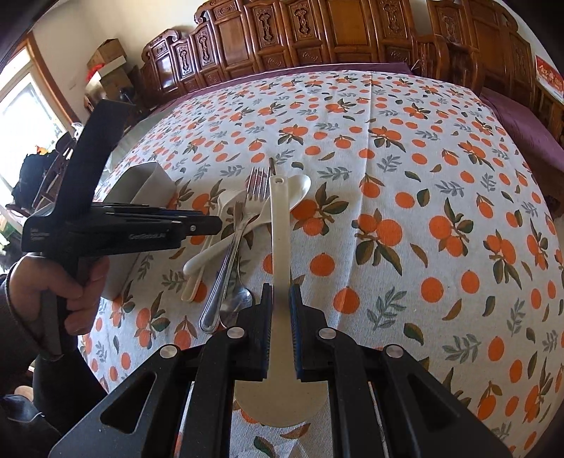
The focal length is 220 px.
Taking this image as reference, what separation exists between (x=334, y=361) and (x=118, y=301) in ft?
0.925

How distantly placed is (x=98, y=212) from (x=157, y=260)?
14.8 centimetres

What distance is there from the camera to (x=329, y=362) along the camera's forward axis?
0.066 m

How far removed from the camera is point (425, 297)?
0.138 m

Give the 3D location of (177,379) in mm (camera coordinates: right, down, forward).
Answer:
(-35, 49, 56)

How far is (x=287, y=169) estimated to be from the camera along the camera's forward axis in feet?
0.837

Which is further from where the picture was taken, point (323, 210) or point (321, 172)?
point (321, 172)

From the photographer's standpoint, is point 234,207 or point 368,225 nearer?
point 368,225

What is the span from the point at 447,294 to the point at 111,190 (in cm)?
47.2

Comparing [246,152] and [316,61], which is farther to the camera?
[316,61]

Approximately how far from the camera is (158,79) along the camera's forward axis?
1273mm

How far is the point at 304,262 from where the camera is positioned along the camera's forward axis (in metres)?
0.184

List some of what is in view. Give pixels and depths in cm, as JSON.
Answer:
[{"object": "white rice paddle", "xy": [280, 226], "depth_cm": 13.0}, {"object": "metal spoon", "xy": [234, 303], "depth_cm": 17.8}]

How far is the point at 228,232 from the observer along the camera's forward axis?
0.226 metres

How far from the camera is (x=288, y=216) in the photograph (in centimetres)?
13.1

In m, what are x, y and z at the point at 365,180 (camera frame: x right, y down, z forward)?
(0.090, -0.062, 0.215)

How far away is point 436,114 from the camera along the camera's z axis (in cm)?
25.7

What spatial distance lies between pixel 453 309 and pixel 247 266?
0.607ft
